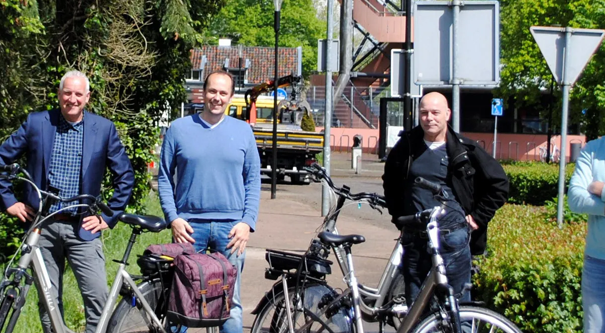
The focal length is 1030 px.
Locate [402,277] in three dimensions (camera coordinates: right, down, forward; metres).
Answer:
(0.67, 0.75, 7.04)

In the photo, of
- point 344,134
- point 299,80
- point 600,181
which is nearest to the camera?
point 600,181

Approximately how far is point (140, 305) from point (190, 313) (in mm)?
328

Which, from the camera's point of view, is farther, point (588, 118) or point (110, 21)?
point (588, 118)

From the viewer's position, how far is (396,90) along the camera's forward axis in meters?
12.1

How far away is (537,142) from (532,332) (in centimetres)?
4859

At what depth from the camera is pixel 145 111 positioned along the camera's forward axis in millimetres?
12982

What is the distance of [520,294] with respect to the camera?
6.97m

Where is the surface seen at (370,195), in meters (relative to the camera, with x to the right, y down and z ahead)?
(0.43, 0.18, 6.57)

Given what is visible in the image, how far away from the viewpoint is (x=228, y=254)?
6303 millimetres

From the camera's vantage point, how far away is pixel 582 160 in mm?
5785

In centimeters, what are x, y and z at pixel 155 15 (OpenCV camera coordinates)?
(-173, -179, 1207)

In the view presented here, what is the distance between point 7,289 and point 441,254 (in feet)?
8.21

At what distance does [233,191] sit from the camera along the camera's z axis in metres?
6.31

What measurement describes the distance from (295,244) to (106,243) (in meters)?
3.43

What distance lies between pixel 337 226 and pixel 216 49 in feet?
194

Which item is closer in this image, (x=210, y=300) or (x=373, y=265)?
(x=210, y=300)

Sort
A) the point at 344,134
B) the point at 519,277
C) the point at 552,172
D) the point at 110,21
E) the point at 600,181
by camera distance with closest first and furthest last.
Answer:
the point at 600,181 < the point at 519,277 < the point at 110,21 < the point at 552,172 < the point at 344,134

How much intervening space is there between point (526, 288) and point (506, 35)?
1405 inches

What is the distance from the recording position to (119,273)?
5976mm

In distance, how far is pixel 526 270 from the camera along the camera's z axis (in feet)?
22.9

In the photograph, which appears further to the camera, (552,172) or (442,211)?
(552,172)

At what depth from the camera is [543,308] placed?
6.86m
